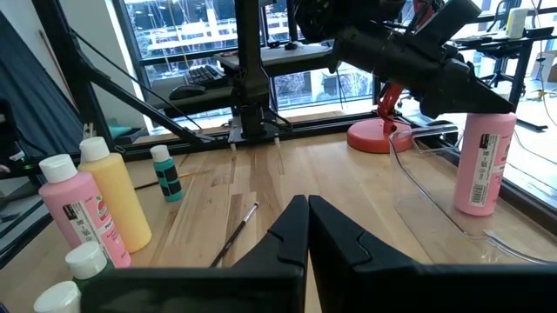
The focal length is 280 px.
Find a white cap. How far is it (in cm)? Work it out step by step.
Location: (57, 165)
Edge pixels: (52, 156), (64, 180)
Size in the image = √((64 - 52)² + (180 - 156)²) = 27 px
Actual size ≈ 3.0 cm
Distance = focal length × actual size / size in the image = 280 × 3.0 / 27 = 31.1 cm
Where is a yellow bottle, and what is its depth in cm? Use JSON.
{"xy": [101, 162], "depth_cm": 34.3}
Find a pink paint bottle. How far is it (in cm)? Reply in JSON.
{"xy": [70, 194], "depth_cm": 29.7}
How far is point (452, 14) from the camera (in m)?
0.300
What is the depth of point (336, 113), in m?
0.801
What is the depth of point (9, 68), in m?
2.323
